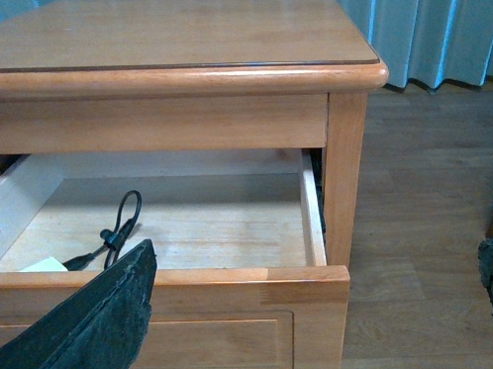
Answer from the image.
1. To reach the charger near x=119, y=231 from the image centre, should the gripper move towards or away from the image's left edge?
towards
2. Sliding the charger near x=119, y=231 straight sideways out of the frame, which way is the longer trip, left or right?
right
